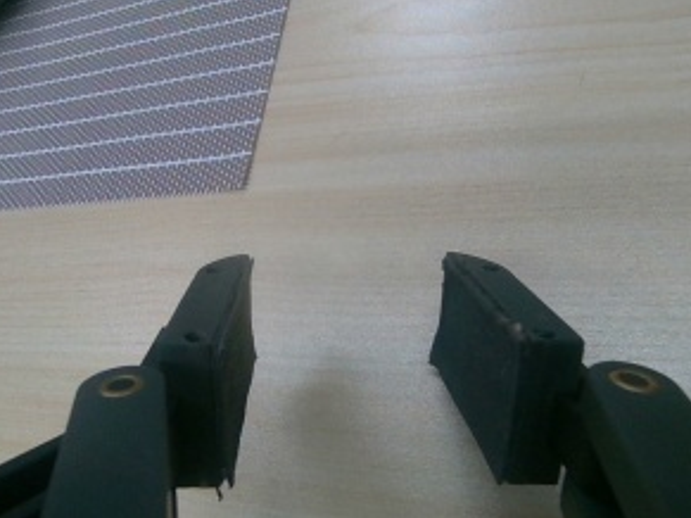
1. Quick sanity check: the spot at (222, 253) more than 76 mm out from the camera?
yes
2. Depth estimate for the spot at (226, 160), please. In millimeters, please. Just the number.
172
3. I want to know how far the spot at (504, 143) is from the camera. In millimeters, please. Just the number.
148
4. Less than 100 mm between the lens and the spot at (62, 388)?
no
